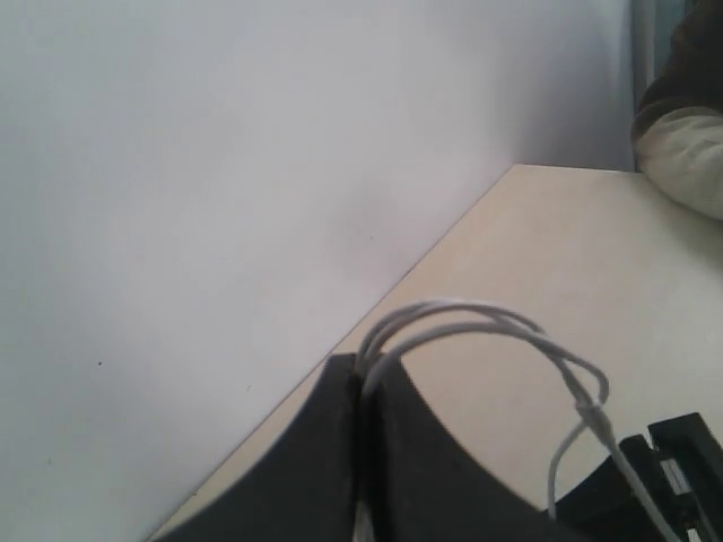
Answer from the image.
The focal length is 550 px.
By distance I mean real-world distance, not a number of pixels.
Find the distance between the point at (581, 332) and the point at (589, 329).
0.9 centimeters

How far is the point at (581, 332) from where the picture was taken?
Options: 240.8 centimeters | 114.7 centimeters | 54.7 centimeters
54.7 centimeters

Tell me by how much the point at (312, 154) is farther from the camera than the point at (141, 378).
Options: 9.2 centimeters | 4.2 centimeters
9.2 centimeters

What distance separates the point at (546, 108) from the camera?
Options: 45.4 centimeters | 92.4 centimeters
92.4 centimeters

